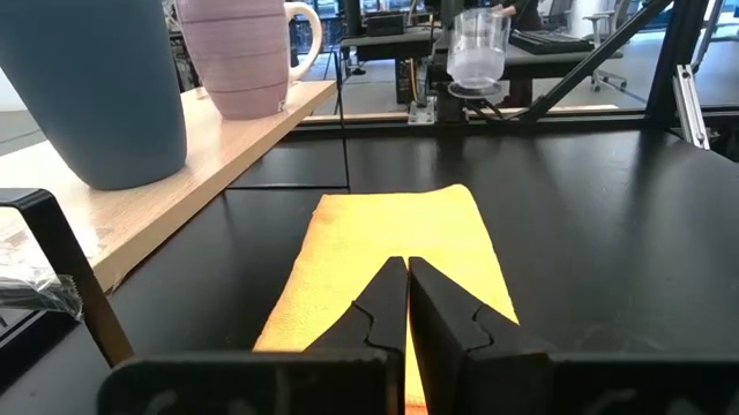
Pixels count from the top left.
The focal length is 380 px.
What's the difference between how far the point at [42, 167] is and how far the point at [297, 389] is from the camera? I need it in cm. Reply in plain English.
It's 20.2cm farther away.
the depth at the point at [305, 121]? I need it in cm. Reply in plain English.
The depth is 78.0cm.
Need the farther of the point at [341, 256] and the point at [280, 300] from the camera. Reply in plain English.
Farther: the point at [341, 256]
What is the true 3D distance from the point at [297, 389] to the point at [552, 198]? I need it in cm. Reply in plain English.
It's about 47.0cm.
distance camera the point at [552, 198]
I need it in cm. Reply in plain English.
Looks like 44.8cm.
Need depth of the point at [389, 235] from the camera. I need it in cm. Reply in plain English.
I'd say 39.6cm.
